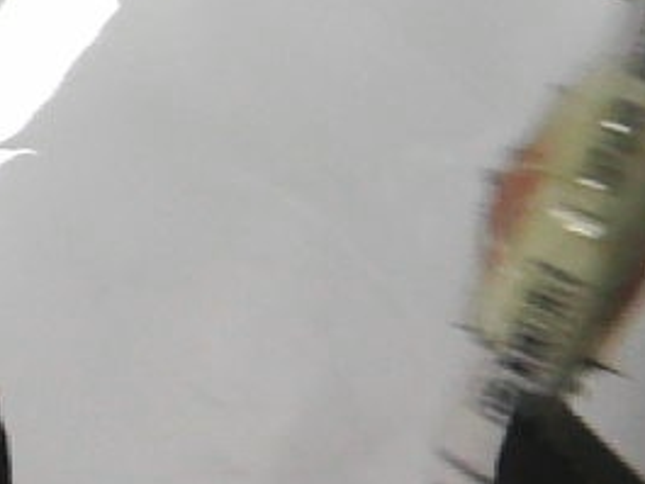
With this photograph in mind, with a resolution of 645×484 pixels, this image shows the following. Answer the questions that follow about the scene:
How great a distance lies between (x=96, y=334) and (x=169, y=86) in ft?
0.222

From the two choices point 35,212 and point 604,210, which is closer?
point 604,210

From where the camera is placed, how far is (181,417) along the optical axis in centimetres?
25.6

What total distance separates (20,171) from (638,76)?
162 mm

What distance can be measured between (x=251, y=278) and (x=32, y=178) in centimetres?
5.6

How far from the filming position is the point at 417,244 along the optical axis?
0.935 ft

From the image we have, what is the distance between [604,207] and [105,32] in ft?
0.574

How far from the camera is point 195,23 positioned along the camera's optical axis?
0.304 m

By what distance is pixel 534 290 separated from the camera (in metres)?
0.158

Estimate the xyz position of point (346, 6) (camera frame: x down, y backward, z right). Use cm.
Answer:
(-6.3, -31.4, 0.7)

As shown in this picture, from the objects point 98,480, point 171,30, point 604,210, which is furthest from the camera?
point 171,30

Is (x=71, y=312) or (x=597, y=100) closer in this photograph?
(x=597, y=100)

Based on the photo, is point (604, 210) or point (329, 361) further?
point (329, 361)

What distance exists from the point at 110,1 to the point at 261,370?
0.347 ft

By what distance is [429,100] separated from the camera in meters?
0.305

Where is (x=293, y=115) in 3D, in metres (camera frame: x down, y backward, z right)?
(-0.031, -0.296, -0.007)

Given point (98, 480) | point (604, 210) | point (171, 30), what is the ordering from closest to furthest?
1. point (604, 210)
2. point (98, 480)
3. point (171, 30)

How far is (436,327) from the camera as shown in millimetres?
276

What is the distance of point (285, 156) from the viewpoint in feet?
0.951

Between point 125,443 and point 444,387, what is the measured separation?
0.070 metres

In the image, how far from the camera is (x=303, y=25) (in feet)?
1.014

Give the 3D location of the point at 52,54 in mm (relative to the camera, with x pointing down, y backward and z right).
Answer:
(-46, -291, -67)

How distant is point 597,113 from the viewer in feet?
0.518
